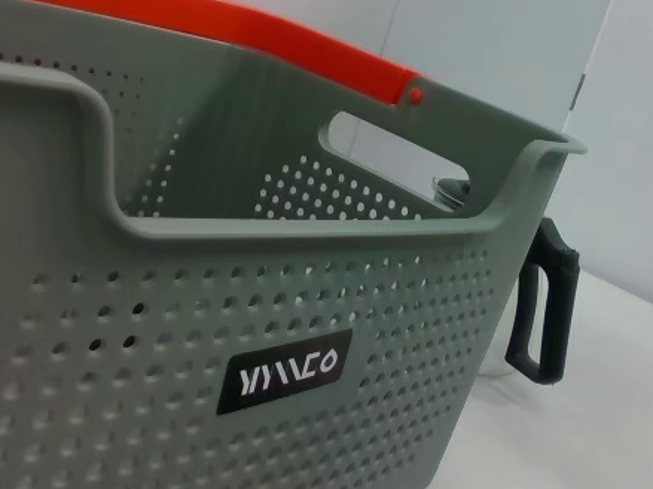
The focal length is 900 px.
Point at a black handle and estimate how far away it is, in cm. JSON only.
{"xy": [549, 253], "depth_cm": 58.9}
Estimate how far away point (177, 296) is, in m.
0.259
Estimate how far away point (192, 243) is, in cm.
25.2
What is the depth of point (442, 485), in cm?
47.6
